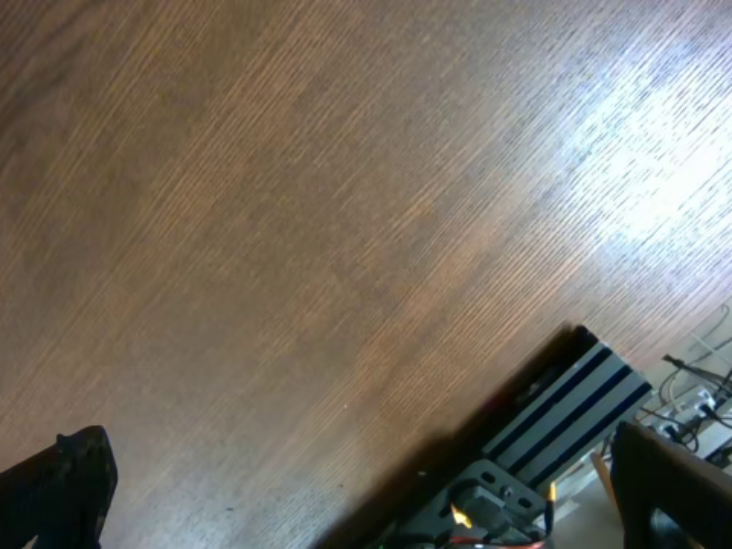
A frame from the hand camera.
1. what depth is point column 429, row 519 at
approx. 13.0 in
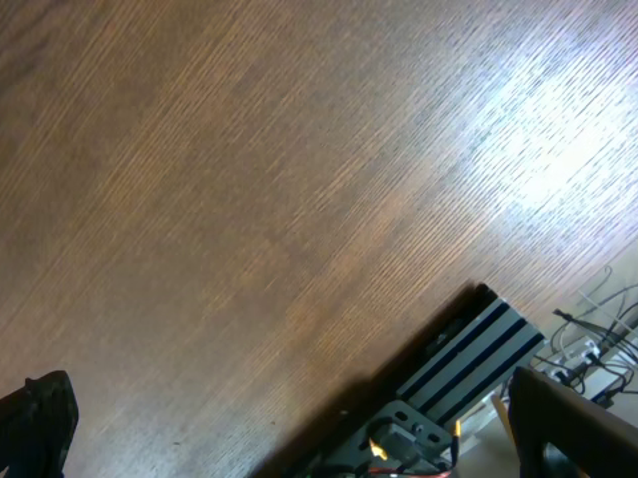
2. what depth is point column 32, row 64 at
approx. 9.4 in
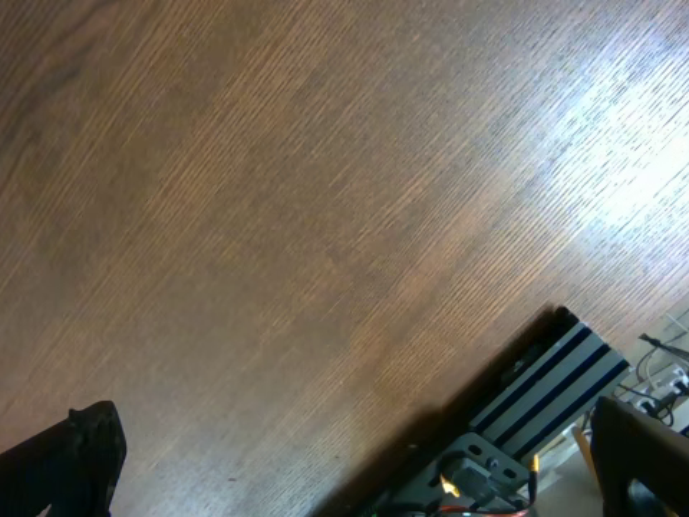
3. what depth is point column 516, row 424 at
approx. 12.3 in
